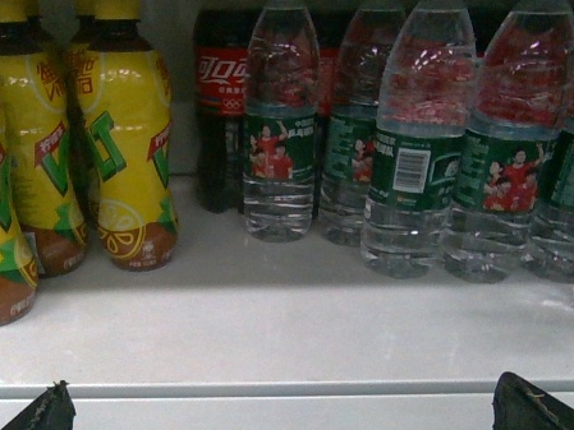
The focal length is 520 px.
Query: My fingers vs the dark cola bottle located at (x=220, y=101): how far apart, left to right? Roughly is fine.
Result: 17 millimeters left
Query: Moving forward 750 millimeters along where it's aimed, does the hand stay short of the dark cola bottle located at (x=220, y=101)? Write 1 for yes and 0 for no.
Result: 0
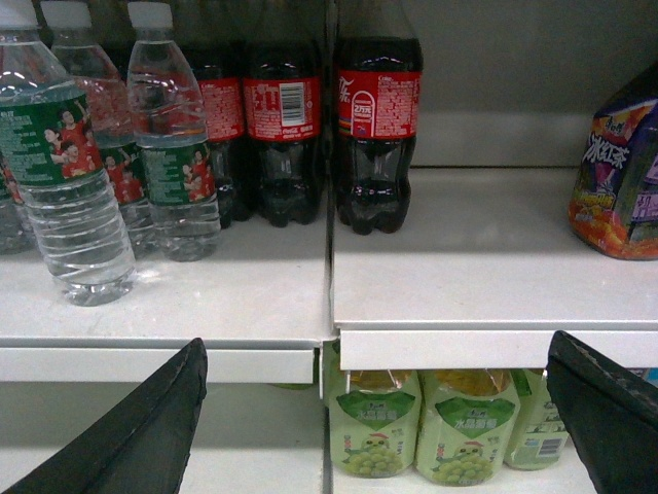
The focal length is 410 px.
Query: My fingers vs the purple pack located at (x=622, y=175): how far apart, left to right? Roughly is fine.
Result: 241 millimeters right
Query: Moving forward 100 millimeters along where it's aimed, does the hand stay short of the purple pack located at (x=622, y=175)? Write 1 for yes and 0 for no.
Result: 1
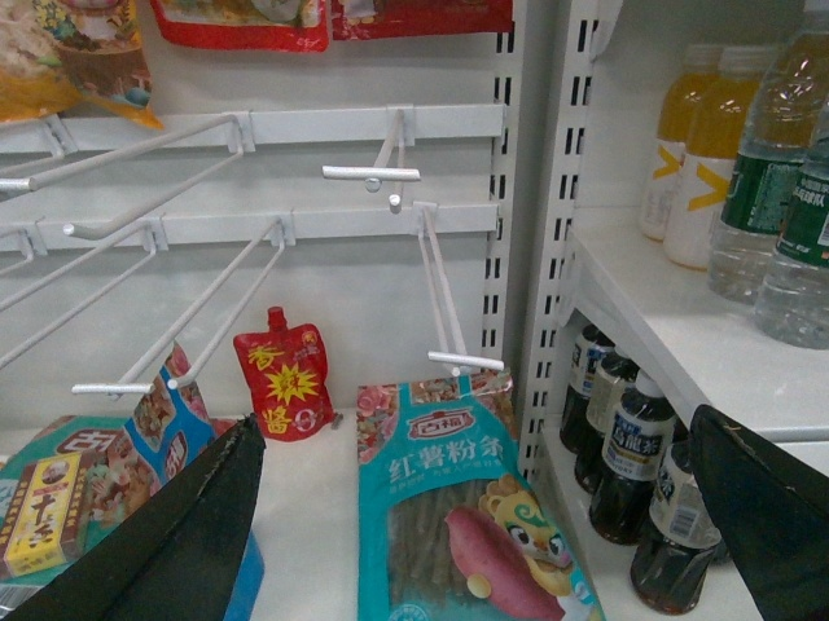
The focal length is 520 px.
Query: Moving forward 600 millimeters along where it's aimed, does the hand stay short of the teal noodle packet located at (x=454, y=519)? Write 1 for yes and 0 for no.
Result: 0
